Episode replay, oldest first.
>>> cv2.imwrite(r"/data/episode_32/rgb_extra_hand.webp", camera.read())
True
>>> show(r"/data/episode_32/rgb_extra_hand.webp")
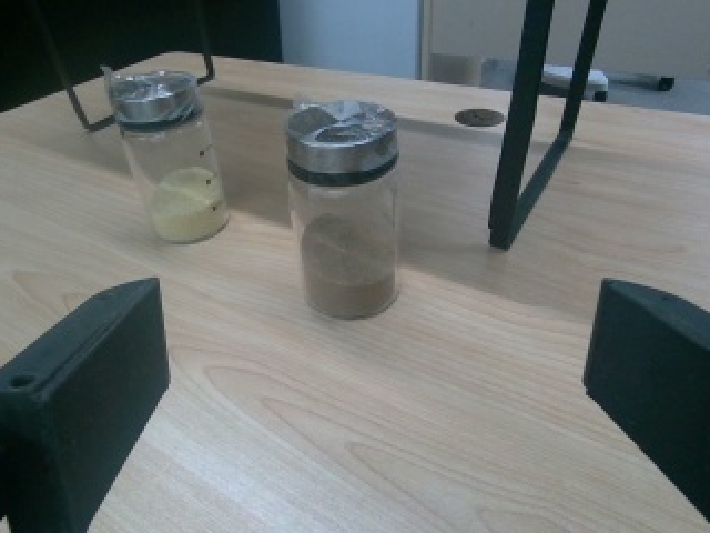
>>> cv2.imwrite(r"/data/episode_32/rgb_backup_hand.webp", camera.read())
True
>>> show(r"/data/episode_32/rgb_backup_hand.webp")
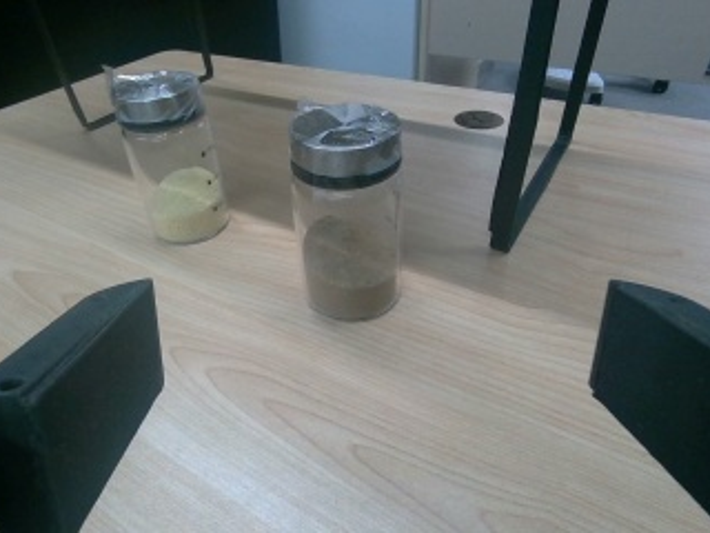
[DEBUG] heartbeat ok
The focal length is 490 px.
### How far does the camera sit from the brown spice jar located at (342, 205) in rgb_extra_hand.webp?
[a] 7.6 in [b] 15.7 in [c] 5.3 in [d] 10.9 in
[d]

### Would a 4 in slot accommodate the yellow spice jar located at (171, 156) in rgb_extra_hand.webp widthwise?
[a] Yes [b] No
[a]

